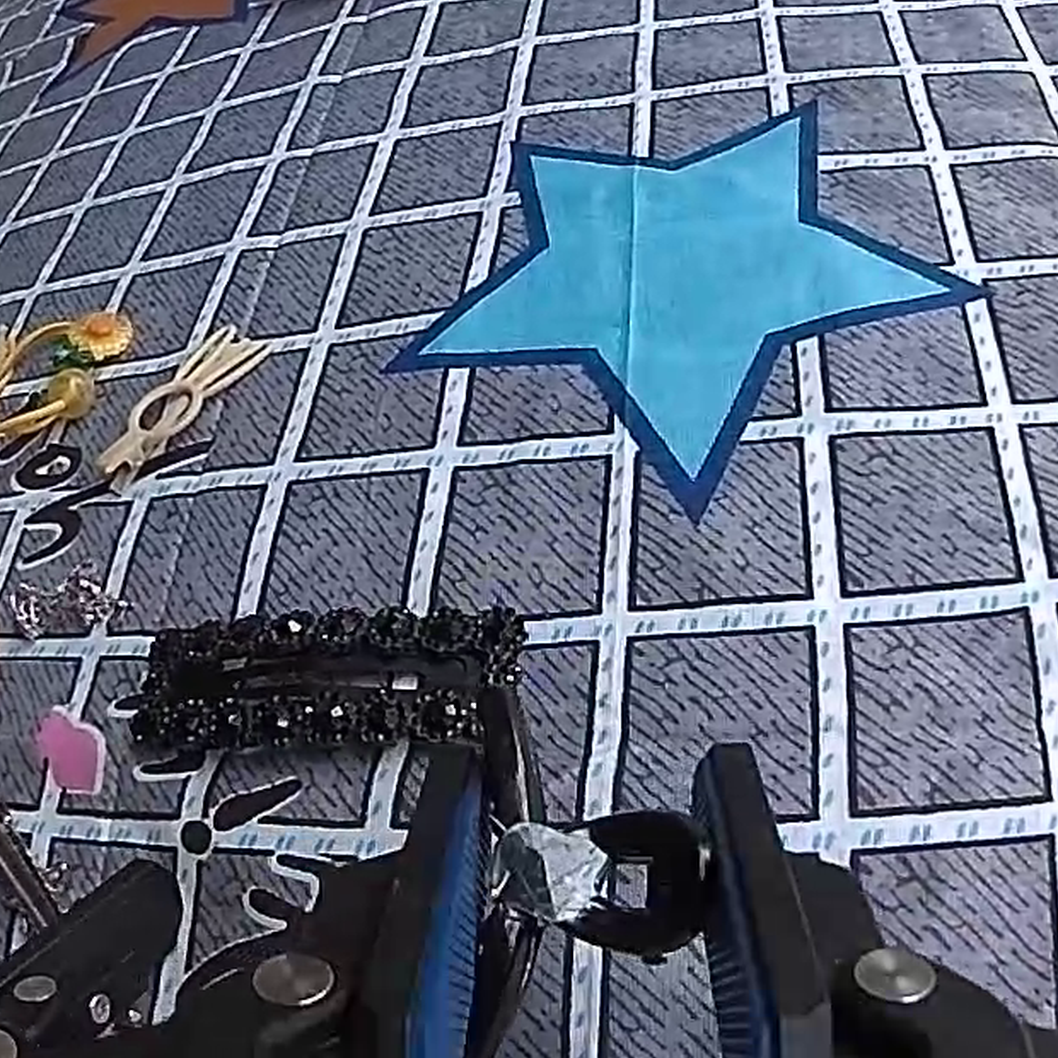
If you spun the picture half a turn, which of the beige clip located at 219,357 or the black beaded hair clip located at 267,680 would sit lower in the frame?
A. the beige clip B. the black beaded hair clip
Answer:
A.
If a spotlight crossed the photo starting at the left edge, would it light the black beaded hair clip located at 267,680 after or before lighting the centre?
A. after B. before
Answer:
B.
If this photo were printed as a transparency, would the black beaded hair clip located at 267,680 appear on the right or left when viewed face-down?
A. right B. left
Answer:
A.
